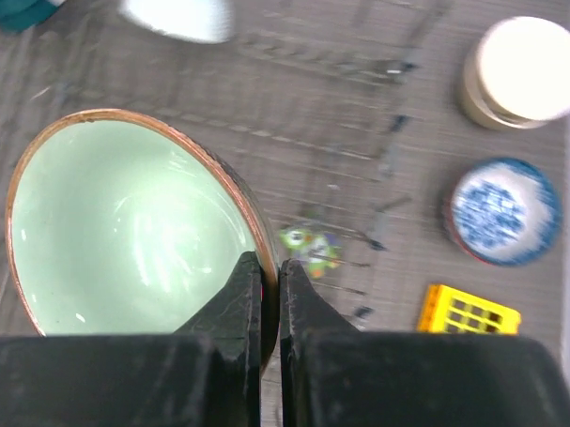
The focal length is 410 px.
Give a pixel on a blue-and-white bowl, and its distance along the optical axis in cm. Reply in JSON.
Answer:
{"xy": [503, 211], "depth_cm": 48.1}

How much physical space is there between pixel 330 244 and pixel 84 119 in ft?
1.20

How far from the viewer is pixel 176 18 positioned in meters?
0.38

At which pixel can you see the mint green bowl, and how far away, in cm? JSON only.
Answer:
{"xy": [132, 231], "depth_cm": 18.0}

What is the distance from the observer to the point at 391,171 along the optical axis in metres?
0.51

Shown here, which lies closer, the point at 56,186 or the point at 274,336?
the point at 274,336

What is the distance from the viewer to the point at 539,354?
34mm

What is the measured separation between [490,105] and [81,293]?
455 millimetres

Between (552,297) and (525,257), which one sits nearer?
(525,257)

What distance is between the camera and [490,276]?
0.50 m

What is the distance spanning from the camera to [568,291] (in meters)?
0.51

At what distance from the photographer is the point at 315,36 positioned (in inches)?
20.62

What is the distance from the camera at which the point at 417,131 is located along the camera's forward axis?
1.709 feet

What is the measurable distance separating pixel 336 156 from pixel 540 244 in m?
0.25

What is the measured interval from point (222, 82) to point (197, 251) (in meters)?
0.38

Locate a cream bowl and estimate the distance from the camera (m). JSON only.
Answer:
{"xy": [527, 71], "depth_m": 0.447}

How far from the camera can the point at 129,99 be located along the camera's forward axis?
0.49m

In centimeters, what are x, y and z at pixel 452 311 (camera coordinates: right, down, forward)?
(18.9, 11.1, 45.8)

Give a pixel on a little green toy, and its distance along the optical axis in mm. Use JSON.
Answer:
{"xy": [311, 249], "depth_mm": 468}

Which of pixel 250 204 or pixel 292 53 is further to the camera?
pixel 292 53

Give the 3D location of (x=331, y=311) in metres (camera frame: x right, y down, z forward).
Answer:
(0.011, 0.022, 0.093)
